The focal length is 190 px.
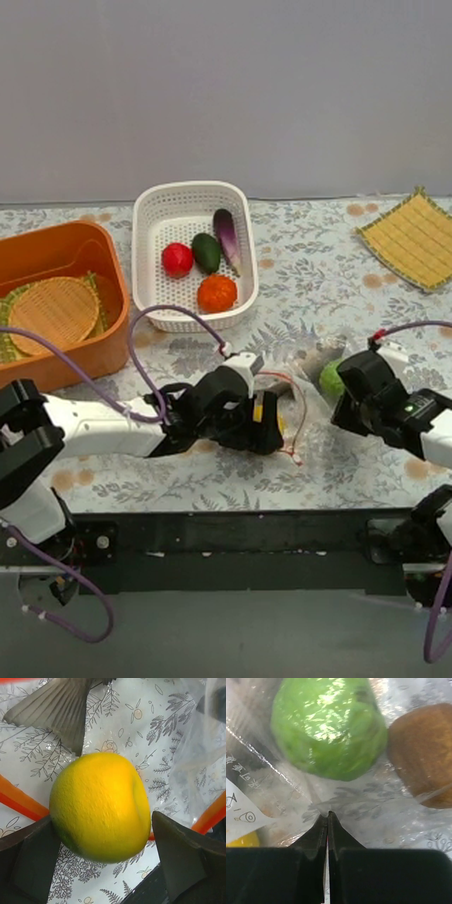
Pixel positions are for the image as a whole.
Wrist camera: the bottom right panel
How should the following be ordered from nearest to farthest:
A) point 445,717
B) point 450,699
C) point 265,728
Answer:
point 445,717, point 450,699, point 265,728

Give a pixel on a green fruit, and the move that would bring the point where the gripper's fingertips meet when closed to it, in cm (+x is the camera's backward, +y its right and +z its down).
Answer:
(329, 727), offset (4.6, 0.4, -5.6)

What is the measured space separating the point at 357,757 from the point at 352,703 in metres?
0.03

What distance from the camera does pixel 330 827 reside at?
0.11m

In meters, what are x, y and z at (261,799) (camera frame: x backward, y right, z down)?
(-0.201, -0.085, 0.009)

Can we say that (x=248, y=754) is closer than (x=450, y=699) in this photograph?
No

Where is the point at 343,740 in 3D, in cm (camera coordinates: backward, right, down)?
(-10.6, 0.2, -2.9)

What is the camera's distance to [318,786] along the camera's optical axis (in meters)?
0.18

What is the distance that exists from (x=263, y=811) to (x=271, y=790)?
0.03 meters

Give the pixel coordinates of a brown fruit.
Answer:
(431, 755)

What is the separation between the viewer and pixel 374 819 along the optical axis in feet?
0.57

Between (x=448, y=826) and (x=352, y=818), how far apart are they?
0.08 m

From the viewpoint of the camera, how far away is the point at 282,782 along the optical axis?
0.618 feet

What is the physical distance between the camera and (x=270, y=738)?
0.18 m

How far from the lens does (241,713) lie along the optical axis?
17.9 centimetres

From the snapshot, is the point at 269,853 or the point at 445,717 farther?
the point at 445,717

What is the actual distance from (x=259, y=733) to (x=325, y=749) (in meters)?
0.11

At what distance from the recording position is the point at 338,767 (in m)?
0.12

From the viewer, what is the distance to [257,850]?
0.109ft
